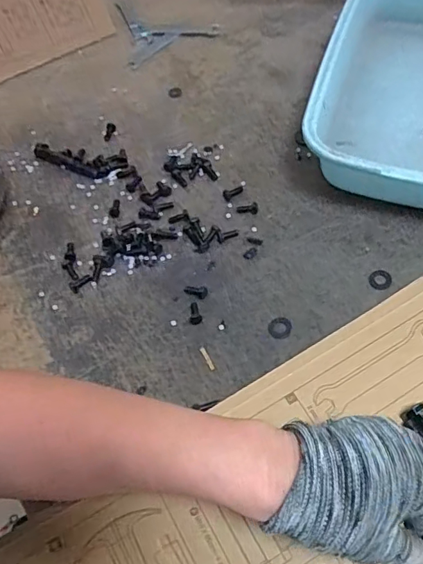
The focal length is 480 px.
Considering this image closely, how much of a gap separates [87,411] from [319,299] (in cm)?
21.7

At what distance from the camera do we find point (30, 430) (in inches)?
10.36

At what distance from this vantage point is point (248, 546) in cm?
29.3

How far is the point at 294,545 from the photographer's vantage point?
0.944 feet

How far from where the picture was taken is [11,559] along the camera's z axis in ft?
1.019

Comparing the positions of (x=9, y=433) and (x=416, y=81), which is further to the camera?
(x=416, y=81)

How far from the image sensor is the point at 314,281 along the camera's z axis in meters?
0.414

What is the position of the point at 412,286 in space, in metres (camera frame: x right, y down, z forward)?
(0.167, 0.004, 0.378)

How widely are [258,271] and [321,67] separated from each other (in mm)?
217

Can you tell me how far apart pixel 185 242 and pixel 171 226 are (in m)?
0.023

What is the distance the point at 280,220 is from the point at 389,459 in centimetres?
27.2

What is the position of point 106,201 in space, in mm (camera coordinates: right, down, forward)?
(-100, -77, 498)

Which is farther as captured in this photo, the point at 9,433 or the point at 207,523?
the point at 207,523

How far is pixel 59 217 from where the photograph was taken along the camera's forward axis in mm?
501

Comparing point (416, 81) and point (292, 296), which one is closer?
point (292, 296)

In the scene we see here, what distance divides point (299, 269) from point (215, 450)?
21.9cm

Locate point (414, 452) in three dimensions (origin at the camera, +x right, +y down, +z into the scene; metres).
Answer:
(0.110, 0.093, 0.239)

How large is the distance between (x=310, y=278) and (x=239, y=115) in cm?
23.8

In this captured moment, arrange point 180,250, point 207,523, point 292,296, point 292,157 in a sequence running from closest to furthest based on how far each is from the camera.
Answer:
point 207,523 < point 292,296 < point 180,250 < point 292,157

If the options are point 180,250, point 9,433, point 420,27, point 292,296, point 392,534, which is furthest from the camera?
point 420,27

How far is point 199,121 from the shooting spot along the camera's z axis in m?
0.559

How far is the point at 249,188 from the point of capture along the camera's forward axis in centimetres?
47.9

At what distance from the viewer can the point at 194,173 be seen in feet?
1.657
